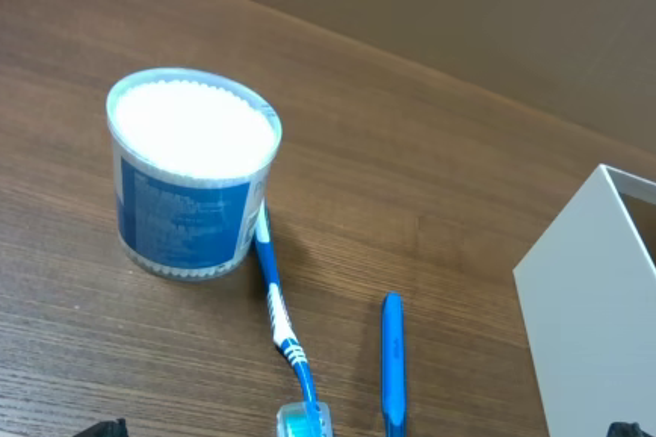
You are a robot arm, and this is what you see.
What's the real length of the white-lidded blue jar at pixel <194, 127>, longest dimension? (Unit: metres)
close to 0.109 m
